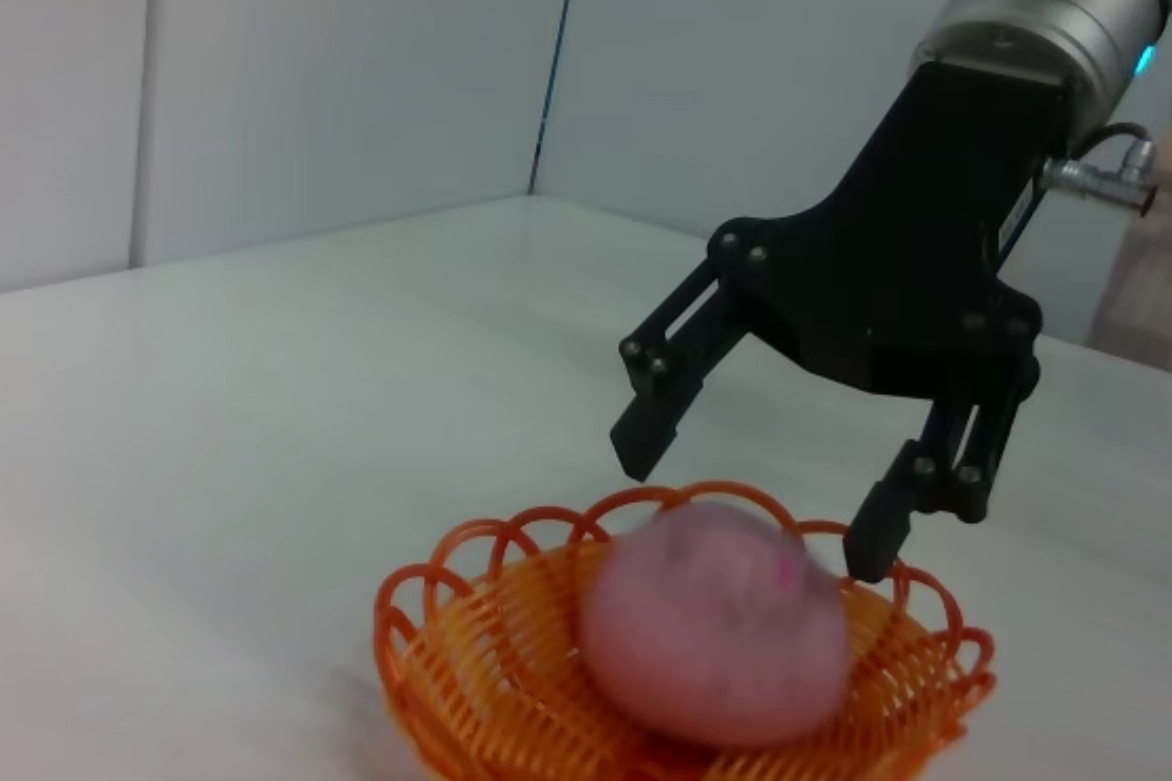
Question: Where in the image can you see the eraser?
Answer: No eraser in this image

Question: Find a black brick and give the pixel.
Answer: Not in this picture

